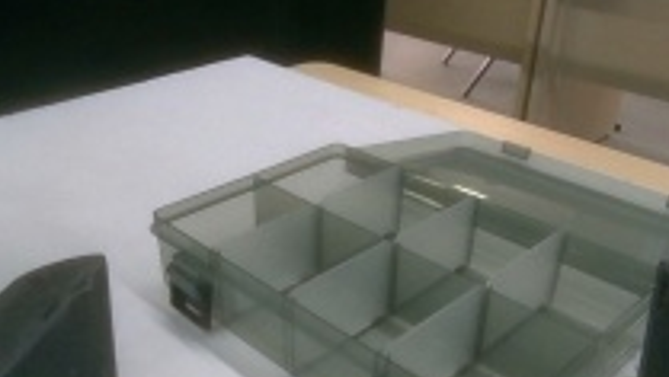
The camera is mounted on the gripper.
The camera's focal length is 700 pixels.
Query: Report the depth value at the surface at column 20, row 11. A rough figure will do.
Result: 818 mm
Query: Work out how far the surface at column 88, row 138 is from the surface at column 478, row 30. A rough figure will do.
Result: 1492 mm
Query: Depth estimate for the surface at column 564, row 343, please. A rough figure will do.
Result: 257 mm
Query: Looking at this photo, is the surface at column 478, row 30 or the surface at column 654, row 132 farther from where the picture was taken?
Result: The surface at column 654, row 132
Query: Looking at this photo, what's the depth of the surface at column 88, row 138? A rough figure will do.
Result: 513 mm
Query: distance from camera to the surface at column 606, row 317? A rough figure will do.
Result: 317 mm
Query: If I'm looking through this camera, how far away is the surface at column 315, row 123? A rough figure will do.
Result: 552 mm
